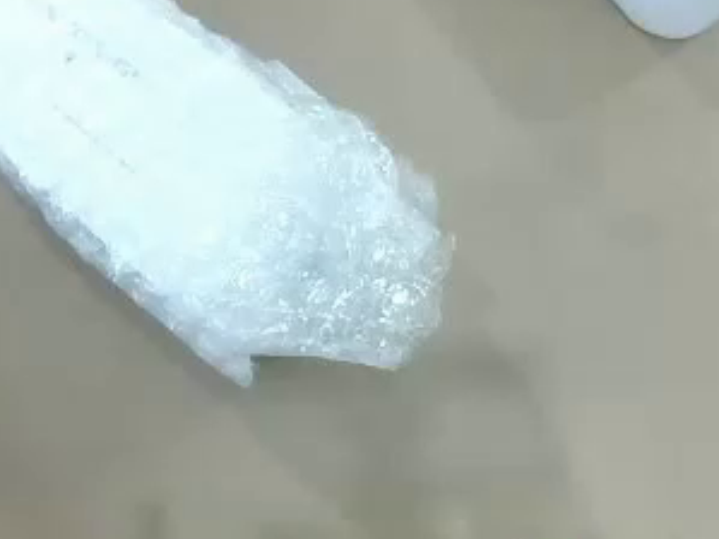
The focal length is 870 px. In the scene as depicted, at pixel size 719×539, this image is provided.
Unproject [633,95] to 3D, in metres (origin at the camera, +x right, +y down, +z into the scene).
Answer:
(0.085, -0.054, 0.259)

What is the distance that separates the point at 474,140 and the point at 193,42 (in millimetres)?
102

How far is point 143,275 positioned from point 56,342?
0.09 m

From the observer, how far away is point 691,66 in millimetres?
259

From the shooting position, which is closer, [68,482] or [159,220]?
[159,220]

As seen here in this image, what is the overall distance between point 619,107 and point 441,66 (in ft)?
0.18

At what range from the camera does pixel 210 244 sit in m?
0.17

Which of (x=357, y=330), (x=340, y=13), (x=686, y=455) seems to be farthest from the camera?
(x=340, y=13)

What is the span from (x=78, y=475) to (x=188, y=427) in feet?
0.12

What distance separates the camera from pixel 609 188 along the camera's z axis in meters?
0.25

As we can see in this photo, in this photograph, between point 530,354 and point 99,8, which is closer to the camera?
point 99,8

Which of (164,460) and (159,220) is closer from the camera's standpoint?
(159,220)

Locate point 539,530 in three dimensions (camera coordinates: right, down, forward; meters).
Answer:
(0.052, 0.073, 0.237)

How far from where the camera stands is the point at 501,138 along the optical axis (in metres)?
0.26

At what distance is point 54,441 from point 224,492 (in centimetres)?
5.5

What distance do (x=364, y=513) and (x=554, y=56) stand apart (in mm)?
148

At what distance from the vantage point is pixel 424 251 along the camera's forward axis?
6.85 inches

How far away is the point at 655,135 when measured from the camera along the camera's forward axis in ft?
0.84

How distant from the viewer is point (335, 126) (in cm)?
18.3

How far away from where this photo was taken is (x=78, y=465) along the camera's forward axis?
24.7 centimetres

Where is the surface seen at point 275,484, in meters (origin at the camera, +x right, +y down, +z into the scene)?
(-0.024, 0.061, 0.243)

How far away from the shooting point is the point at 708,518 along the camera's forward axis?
23.5 cm

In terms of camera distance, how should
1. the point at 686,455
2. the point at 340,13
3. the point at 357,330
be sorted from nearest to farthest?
the point at 357,330 < the point at 686,455 < the point at 340,13
